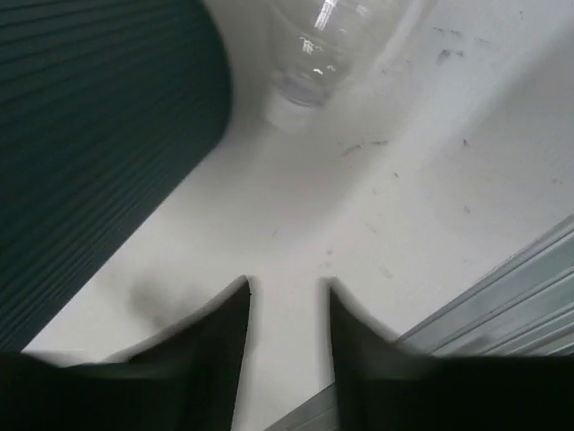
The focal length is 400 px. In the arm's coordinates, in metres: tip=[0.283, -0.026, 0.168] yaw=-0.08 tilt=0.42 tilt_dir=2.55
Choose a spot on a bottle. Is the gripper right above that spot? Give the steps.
Bottle: pixel (326, 33)
Spot straight below the gripper: (383, 125)
Gap right in the picture ≈ -0.041 m
Gap up in the picture ≈ 0.053 m
Picture right, in the arm's axes = (cos(yaw), sin(yaw)) = (cos(-0.08), sin(-0.08)) = (0.997, -0.080)
Picture up, in the arm's axes = (-sin(yaw), cos(yaw)) = (0.080, 0.997)
Move = gap right · picture right + gap up · picture up = -0.041 · (0.997, -0.080) + 0.053 · (0.080, 0.997) = (-0.037, 0.056) m
Target = tip + move = (0.283, -0.026) + (-0.037, 0.056) = (0.246, 0.030) m
Length of the move = √((-0.037)² + 0.056²) = 0.067 m
Lined up (within 0.02 m)? 0.067 ≥ 0.02, so no
